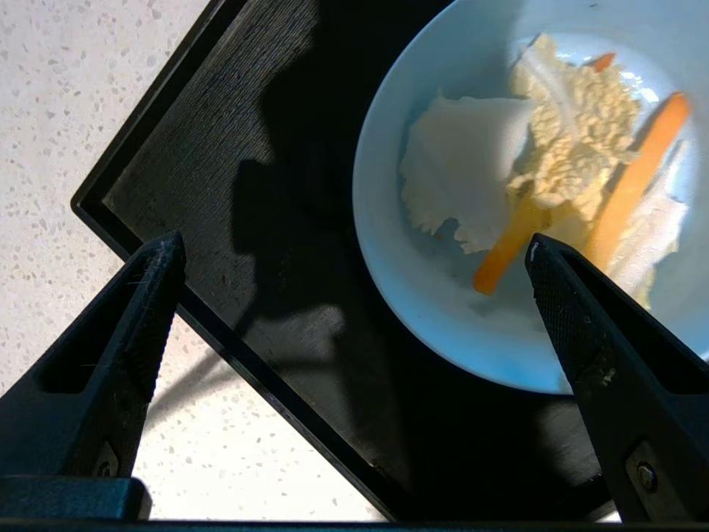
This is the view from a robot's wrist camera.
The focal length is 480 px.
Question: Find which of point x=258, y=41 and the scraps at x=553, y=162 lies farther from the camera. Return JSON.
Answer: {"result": "point x=258, y=41"}

